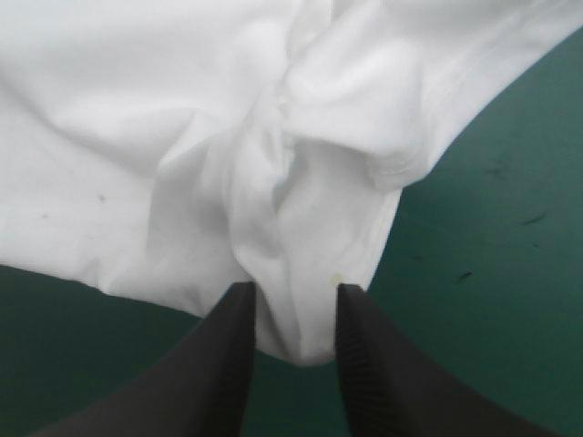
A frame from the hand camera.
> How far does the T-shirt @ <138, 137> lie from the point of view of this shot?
Roughly 17.6 centimeters
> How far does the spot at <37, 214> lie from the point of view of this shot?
Roughly 19.2 centimeters
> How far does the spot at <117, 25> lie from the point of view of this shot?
Roughly 16.6 centimeters
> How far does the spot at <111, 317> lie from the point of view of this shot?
Roughly 20.0 centimeters
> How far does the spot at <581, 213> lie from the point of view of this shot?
Roughly 15.8 centimeters
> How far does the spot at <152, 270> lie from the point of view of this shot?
Roughly 18.9 centimeters
